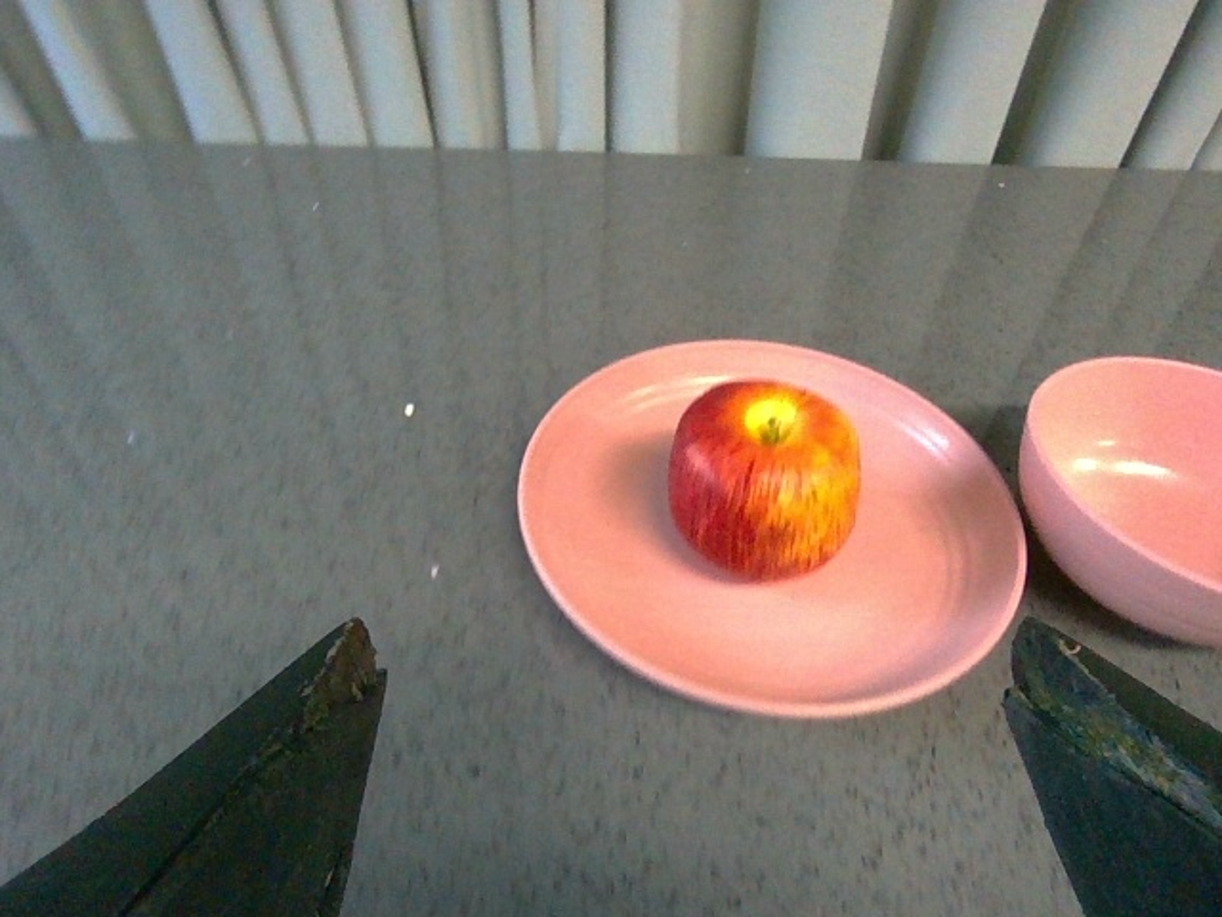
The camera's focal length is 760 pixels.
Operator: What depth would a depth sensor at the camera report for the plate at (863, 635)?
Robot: 28.1 centimeters
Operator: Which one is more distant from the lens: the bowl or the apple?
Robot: The bowl
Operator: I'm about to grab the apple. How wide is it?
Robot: 6.6 centimeters
